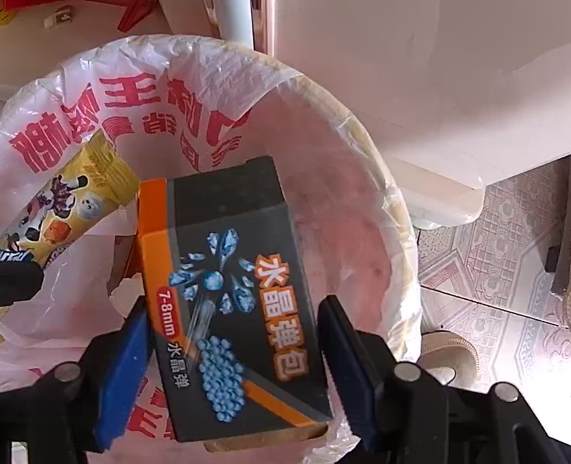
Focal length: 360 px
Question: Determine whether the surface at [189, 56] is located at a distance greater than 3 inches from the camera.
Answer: yes

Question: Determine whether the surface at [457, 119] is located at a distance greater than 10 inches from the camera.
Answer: no

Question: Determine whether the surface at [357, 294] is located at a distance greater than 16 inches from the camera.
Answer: no

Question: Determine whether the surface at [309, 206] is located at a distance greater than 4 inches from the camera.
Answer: yes

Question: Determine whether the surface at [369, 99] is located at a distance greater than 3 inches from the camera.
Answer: yes

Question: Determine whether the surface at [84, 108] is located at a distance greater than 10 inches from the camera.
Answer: no

